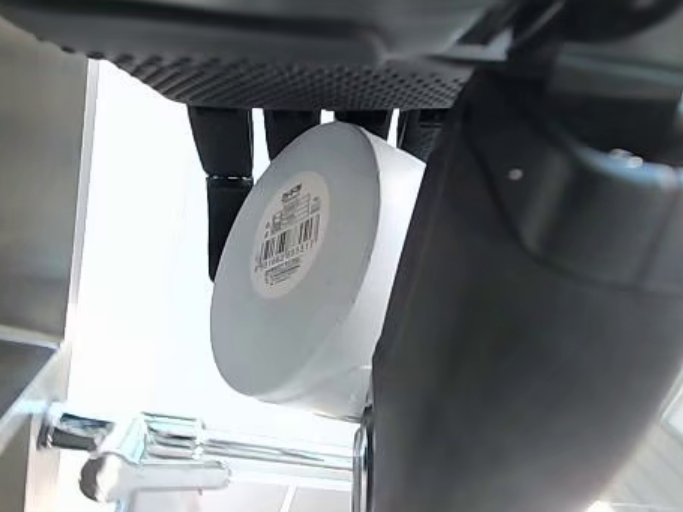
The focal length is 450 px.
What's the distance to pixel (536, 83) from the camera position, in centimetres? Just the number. 4.6
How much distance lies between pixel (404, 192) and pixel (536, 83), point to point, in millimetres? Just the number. 43
